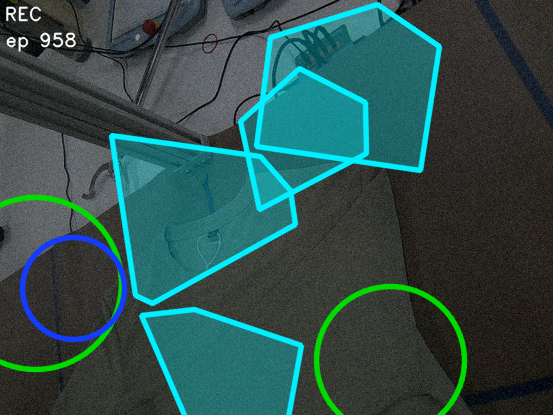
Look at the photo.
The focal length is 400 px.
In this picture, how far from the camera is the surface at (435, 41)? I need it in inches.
17.1
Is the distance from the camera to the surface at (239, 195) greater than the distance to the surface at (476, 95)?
Yes
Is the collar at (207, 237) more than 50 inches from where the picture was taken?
No
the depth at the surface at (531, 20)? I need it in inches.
15.2
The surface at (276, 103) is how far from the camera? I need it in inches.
21.1
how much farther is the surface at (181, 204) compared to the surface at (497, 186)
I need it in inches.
8.8
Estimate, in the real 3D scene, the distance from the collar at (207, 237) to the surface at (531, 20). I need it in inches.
17.6
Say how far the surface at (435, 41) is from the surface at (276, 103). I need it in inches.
8.1
